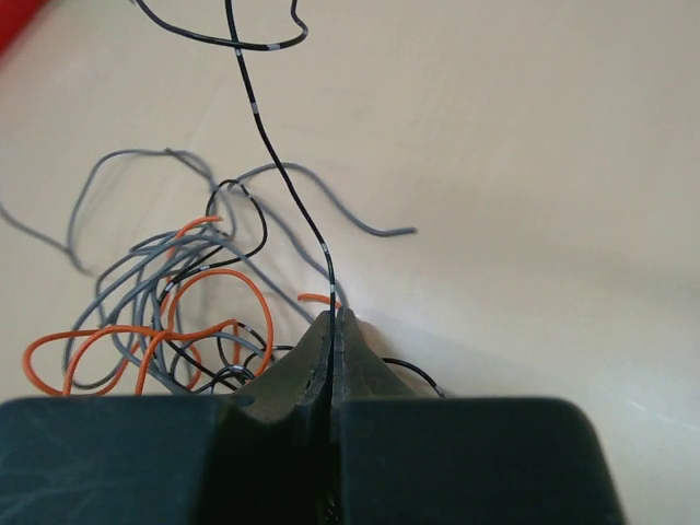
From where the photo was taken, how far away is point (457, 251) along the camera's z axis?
0.149 meters

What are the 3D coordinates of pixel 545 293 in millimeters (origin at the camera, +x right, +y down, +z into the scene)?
(61, 9, 135)

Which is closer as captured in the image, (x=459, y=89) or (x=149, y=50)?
(x=459, y=89)

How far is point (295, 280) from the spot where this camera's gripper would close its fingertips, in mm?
27

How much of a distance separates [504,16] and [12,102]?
0.309 meters

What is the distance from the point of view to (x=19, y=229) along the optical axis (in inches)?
9.35

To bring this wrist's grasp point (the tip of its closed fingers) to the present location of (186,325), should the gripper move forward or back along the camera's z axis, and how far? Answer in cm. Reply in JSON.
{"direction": "forward", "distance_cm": 2.8}

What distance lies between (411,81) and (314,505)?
0.532ft

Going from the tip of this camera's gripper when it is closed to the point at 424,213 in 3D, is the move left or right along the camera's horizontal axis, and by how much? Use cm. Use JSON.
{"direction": "right", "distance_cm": 3.2}

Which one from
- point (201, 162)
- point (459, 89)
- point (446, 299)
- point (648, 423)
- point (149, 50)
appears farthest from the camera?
point (149, 50)

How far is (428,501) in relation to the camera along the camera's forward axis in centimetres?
2.9

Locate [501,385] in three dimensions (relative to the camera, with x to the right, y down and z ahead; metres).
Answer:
(0.045, 0.036, 0.131)

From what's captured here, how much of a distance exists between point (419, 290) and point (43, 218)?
0.695ft

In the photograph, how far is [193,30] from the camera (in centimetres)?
24.3

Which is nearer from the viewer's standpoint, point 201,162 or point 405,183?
point 405,183

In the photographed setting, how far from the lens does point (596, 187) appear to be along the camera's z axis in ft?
0.461

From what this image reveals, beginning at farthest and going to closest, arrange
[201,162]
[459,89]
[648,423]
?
[201,162] → [459,89] → [648,423]

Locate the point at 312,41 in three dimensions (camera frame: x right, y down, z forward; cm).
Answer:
(-1.9, -10.9, 20.8)

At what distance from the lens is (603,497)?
0.029 metres

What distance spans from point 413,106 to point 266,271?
89 mm

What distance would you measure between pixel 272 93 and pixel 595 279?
159mm

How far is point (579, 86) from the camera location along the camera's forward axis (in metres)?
0.154

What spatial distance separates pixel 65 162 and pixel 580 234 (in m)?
0.264

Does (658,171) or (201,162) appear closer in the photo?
(658,171)

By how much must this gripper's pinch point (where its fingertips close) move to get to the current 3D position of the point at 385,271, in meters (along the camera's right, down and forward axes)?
(0.017, -0.017, 0.006)

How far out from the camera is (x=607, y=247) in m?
0.133

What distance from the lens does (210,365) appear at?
0.554ft
